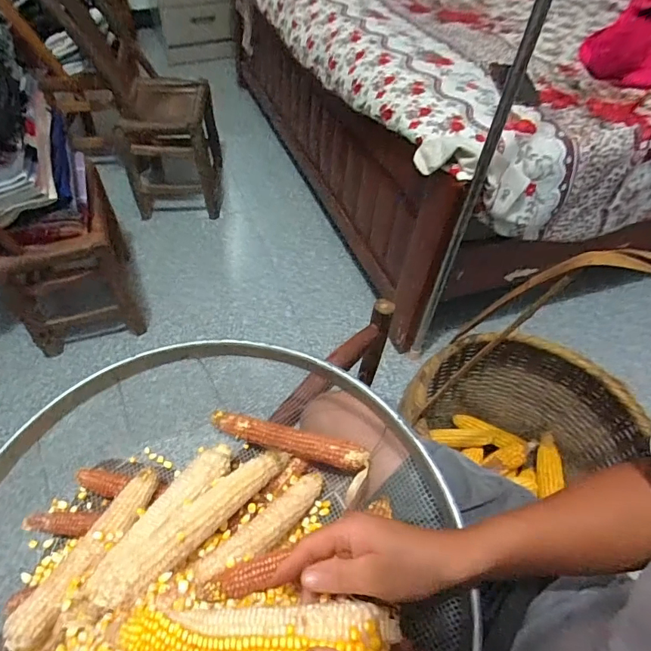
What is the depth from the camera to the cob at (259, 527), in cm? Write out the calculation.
Opposite edges: (195, 585), (323, 482)
Actual size across the line of sight ~ 17.9 cm
Apparent size = sqrt((323 - 195)**2 + (585 - 482)**2) = 164 px
Focal length ~ 440 px
Distance = focal length * actual size / apparent size = 440 * 17.9 / 164 = 48.0 cm
